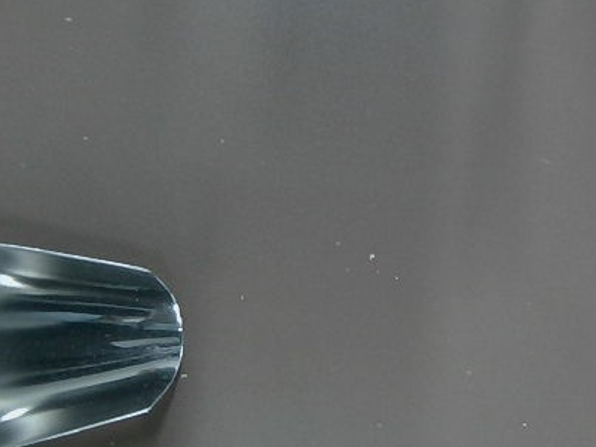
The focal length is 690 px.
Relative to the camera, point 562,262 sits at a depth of 0.366 m.
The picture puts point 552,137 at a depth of 0.374 m.
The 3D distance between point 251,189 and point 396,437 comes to 0.151 m.
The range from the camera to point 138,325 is 0.352 m.
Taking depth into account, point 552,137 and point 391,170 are 0.093 m apart.
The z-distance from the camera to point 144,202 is 0.367 m.
